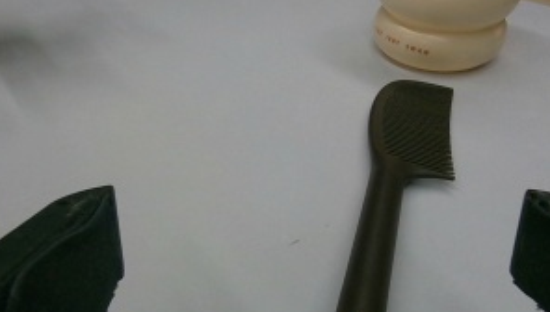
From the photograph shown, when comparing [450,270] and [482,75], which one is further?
[482,75]

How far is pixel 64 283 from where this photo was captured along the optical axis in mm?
65

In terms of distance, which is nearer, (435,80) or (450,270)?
(450,270)

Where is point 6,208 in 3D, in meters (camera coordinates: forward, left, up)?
(0.222, 0.148, -0.029)

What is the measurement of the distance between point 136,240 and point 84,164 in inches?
2.99

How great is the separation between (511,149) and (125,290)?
0.228 metres

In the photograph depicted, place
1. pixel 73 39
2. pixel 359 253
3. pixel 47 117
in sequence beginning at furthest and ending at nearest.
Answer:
1. pixel 73 39
2. pixel 47 117
3. pixel 359 253

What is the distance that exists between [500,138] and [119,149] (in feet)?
0.784

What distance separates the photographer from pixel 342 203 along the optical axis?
214 mm

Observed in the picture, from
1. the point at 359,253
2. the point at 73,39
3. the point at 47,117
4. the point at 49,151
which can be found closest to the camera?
the point at 359,253

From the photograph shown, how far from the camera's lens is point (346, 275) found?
0.165 meters

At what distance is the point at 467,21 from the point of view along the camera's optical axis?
27.7 cm

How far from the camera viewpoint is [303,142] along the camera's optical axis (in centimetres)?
25.5

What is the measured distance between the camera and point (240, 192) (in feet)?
0.736

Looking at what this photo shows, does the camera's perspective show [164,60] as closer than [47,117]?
No

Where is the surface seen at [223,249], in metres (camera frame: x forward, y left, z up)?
(0.195, 0.025, -0.046)

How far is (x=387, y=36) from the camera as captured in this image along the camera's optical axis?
1.033 feet

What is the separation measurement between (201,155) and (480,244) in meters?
0.161

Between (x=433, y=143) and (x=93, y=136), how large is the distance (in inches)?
8.50

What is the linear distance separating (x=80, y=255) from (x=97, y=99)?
260 millimetres

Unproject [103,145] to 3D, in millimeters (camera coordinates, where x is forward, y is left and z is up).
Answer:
(261, 110, 6)

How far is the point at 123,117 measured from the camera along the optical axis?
0.285 metres

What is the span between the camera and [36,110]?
0.971ft
